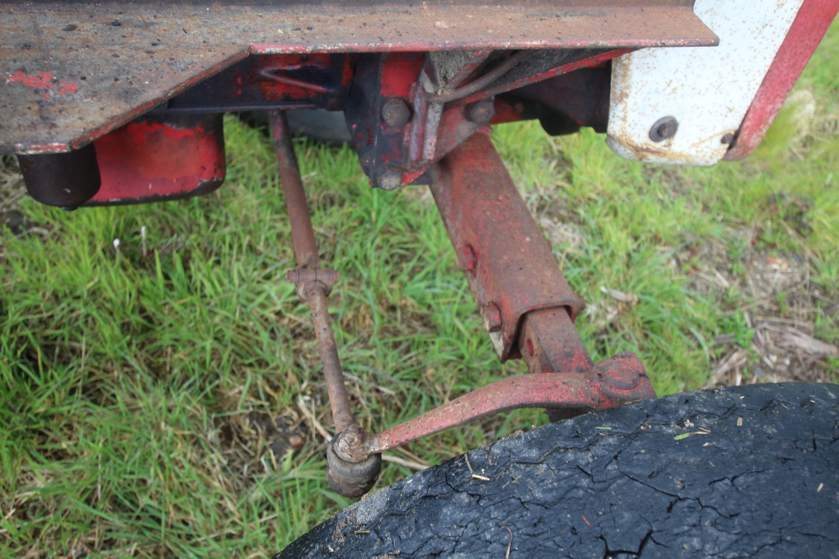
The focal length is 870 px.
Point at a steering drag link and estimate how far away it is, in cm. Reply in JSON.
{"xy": [314, 295], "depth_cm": 99.5}
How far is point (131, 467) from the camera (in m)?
1.09
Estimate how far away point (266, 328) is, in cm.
128.7
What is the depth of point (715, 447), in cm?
75.4
